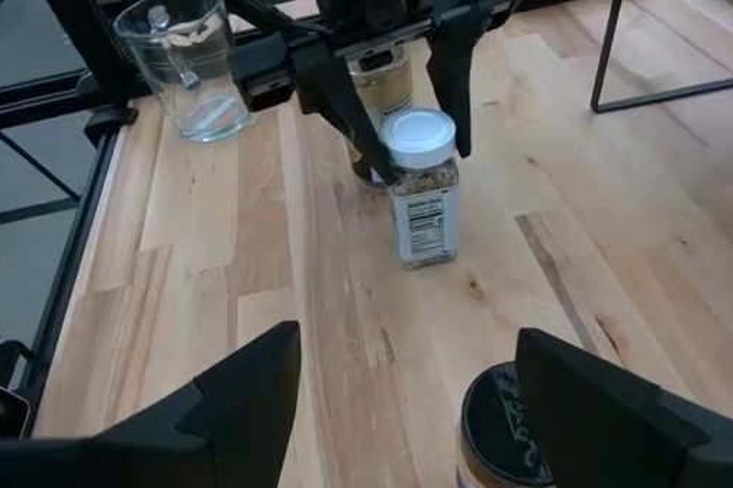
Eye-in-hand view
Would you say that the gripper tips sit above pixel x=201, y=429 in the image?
Yes

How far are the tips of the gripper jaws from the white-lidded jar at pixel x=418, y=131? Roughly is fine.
8 inches

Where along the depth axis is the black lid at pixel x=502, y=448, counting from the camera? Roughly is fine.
6 inches

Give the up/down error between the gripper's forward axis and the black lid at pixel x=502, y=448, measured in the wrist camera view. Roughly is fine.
2 inches down

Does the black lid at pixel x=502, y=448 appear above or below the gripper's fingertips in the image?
Below

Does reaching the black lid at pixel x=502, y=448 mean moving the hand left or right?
Right

